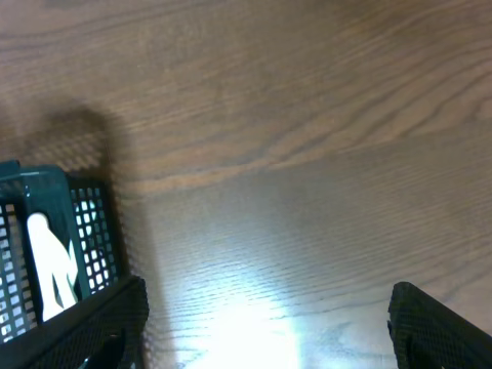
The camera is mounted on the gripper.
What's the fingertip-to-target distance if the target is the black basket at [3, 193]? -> 37.6cm.
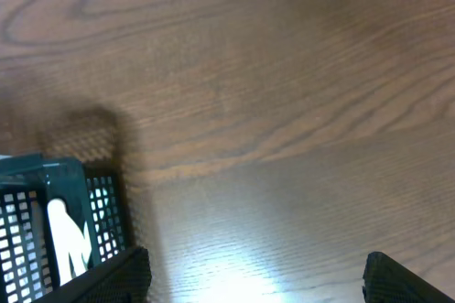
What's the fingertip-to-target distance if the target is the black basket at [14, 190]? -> 38.1cm.
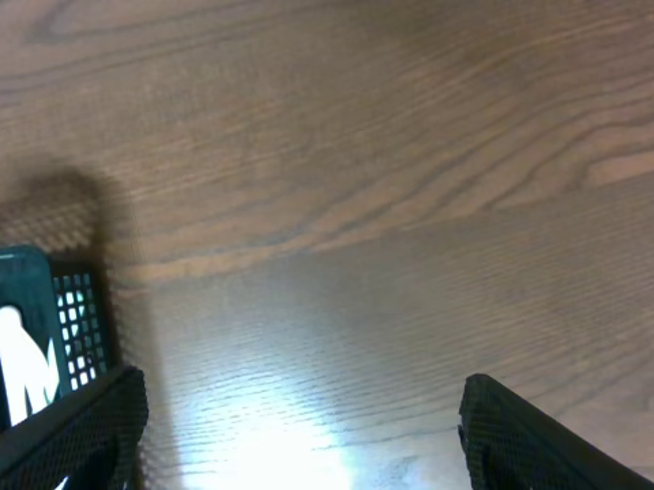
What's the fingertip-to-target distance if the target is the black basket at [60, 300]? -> 27.9cm.
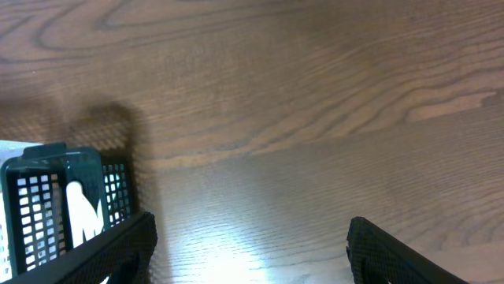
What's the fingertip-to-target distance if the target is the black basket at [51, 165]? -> 38.1cm.
